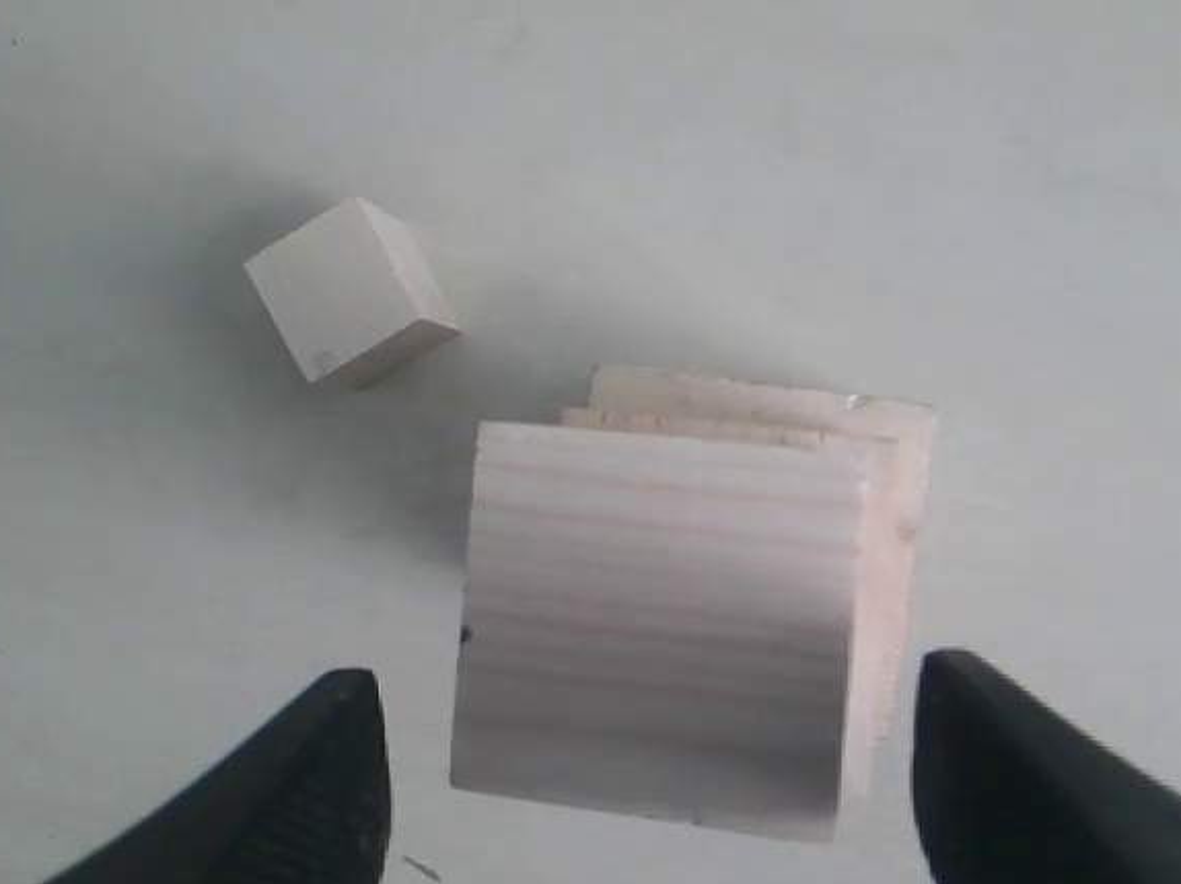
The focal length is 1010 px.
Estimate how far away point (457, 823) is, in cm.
32.8
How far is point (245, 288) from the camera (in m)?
0.339
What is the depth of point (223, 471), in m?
0.340
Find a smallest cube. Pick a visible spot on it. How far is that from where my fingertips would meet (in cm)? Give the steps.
Where the fingertips would meet: pixel (646, 739), depth ≈ 12.0 cm
Smallest cube: pixel (350, 292), depth ≈ 29.3 cm
Ahead = object depth − fingertip depth = 29.3 − 12.0 = 17.3 cm
Right of the fingertips ≈ -8.3 cm
Down from the fingertips ≈ -8.0 cm
Straight-line distance = √(ahead² + right² + down²) = √(17.3² + (-8.3)² + (-8.0)²) = 20.8 cm
